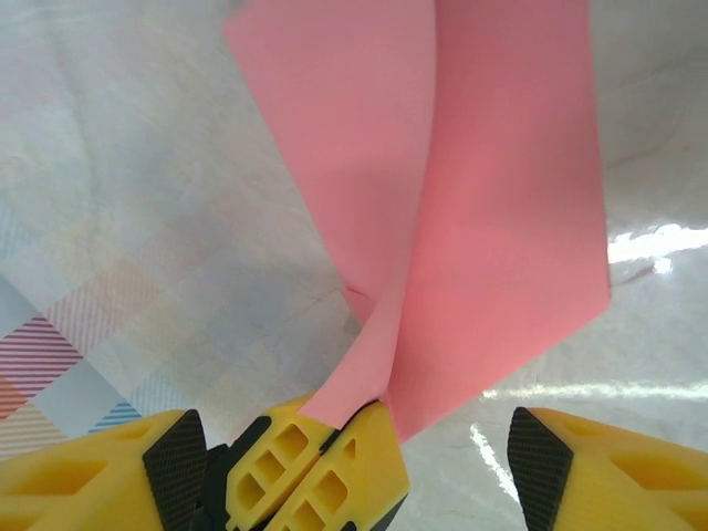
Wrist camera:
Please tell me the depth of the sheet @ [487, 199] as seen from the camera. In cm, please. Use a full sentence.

From the viewpoint of this photo, the sheet @ [487, 199] is 12.3 cm away.

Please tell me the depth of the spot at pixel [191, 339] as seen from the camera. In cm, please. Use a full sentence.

From the viewpoint of this photo, the spot at pixel [191, 339] is 31.8 cm away.

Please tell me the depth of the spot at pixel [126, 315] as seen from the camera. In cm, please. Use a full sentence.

From the viewpoint of this photo, the spot at pixel [126, 315] is 37.0 cm away.

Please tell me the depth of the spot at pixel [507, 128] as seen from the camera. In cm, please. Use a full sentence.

From the viewpoint of this photo, the spot at pixel [507, 128] is 10.9 cm away.

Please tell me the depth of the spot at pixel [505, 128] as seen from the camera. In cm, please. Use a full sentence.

From the viewpoint of this photo, the spot at pixel [505, 128] is 10.9 cm away.

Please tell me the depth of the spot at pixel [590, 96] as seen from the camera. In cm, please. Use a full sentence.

From the viewpoint of this photo, the spot at pixel [590, 96] is 9.5 cm away.

